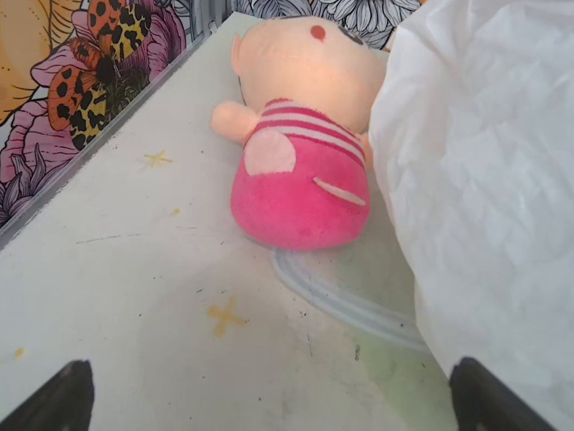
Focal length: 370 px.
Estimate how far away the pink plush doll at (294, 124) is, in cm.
24.7
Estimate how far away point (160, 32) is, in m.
0.420
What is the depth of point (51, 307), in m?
0.216
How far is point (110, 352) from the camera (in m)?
0.202
